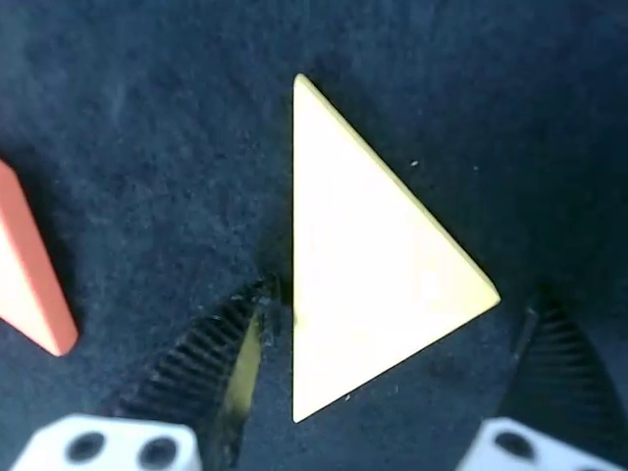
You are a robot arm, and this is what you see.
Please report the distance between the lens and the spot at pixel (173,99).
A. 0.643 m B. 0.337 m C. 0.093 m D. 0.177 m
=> C.
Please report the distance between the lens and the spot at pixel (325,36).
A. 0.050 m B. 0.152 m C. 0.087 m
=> C.
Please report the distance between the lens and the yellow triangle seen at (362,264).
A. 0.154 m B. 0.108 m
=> B.
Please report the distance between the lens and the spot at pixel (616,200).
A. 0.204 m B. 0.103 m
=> B.
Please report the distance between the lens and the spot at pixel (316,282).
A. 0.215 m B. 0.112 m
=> B.
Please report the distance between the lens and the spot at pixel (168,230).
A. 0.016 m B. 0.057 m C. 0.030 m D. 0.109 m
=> D.
